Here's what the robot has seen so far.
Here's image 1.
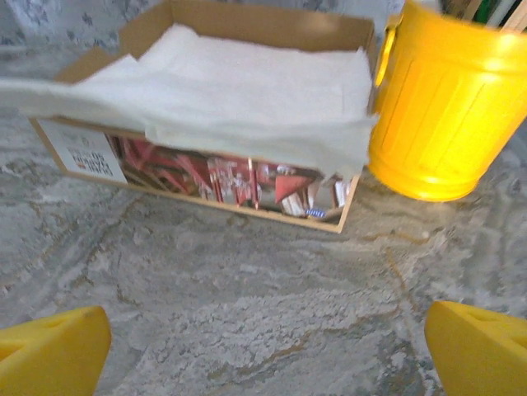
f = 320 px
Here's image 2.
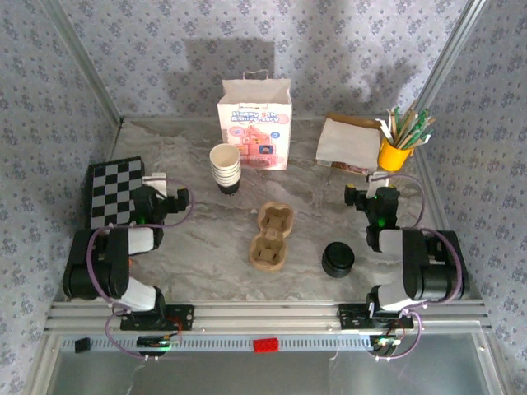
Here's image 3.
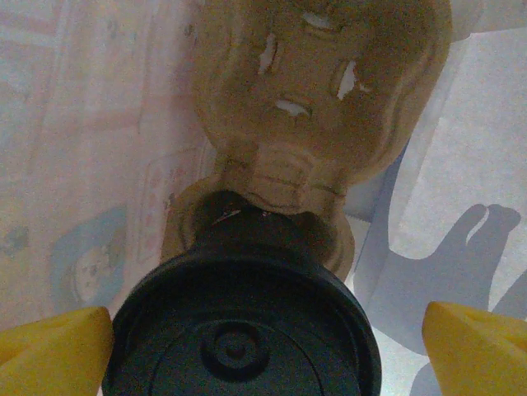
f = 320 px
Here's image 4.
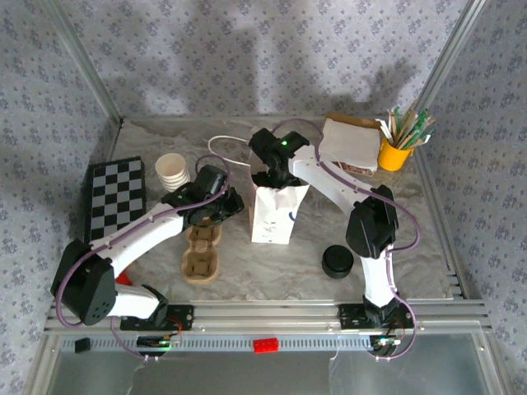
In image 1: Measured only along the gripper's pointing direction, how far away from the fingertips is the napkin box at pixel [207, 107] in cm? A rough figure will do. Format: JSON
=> {"value_cm": 18}
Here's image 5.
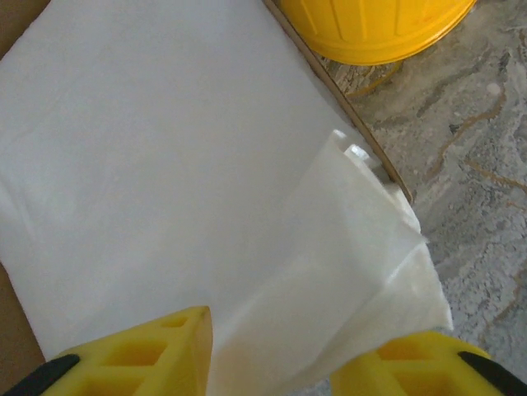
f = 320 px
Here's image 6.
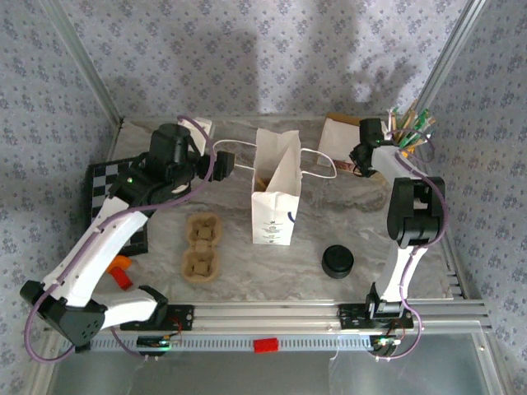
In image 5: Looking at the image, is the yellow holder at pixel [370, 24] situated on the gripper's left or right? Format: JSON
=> {"value": "right"}
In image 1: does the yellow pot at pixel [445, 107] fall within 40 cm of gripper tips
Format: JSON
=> {"value": true}
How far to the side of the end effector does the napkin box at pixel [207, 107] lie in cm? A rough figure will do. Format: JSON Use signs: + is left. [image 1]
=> {"left_cm": 4}
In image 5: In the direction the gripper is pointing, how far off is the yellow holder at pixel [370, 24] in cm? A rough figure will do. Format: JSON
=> {"value_cm": 5}
